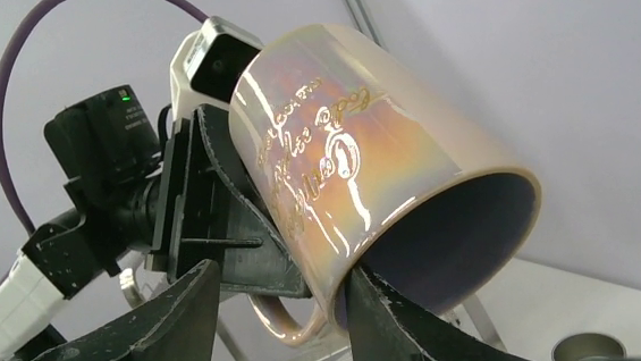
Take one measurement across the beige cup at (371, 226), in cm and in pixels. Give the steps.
Physical size ≈ 12.4 cm
Endpoints: (230, 112), (462, 300)
Size in the image = √((462 - 230)² + (300 - 112)²) = 299 px
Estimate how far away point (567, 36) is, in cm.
56.8
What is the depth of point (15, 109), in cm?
74.2
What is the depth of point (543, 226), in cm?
79.6
